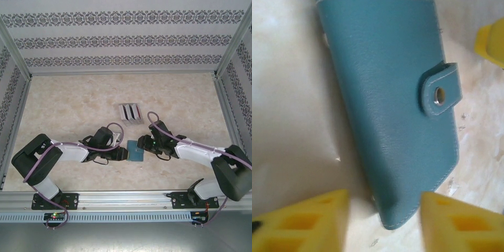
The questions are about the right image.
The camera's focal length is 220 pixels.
Q1. Determine whether the gripper is lined up with the card holder seen at <391, 98> to a tolerance of 3 centimeters.
A1. no

Q2. Project the fingertip-to-card holder seen at <391, 98> vector onto the approach axis: how long is it in cm?
A2. approx. 1.8 centimeters

